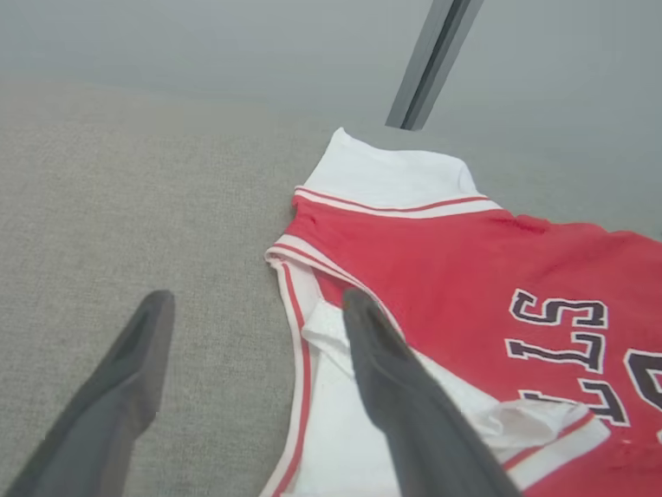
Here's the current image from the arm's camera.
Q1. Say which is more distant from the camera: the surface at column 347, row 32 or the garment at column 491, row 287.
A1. The surface at column 347, row 32

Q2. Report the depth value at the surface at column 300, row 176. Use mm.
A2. 331 mm

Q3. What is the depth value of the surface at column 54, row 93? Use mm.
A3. 349 mm

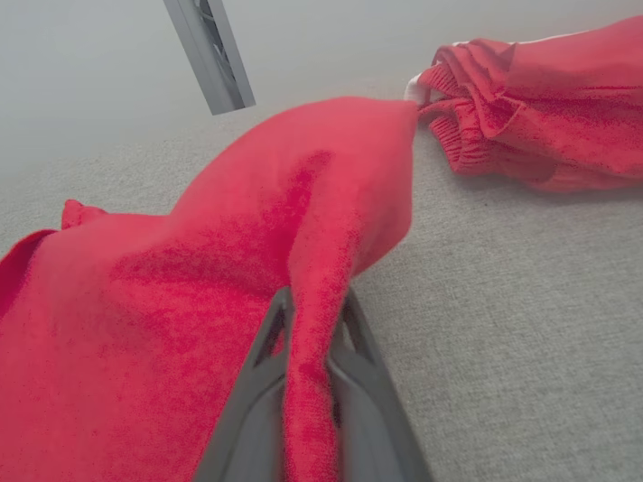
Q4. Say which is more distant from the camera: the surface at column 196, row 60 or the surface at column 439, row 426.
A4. The surface at column 196, row 60

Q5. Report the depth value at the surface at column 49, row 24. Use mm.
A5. 577 mm

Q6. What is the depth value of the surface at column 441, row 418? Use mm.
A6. 145 mm

